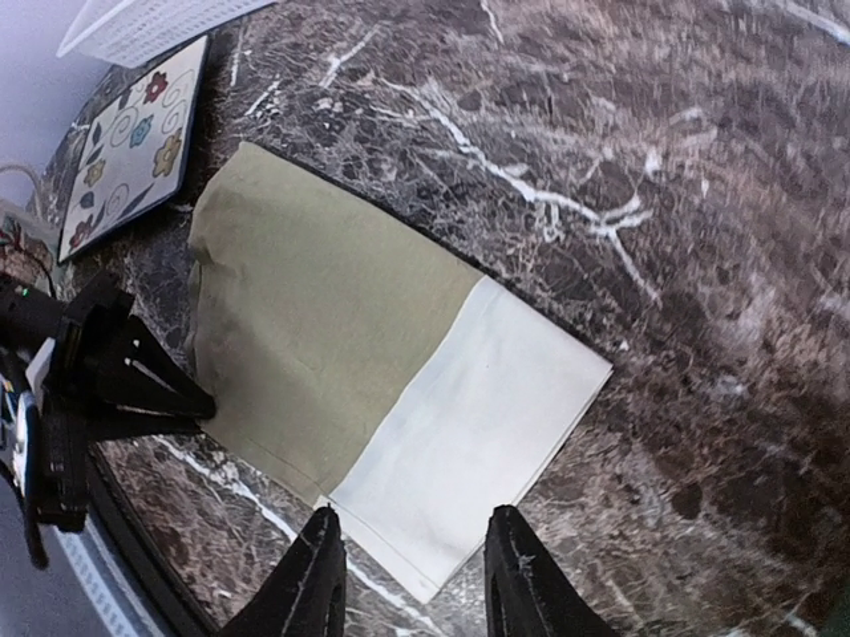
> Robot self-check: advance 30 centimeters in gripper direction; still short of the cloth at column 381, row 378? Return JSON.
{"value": false}
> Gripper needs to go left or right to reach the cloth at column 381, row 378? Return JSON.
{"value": "left"}
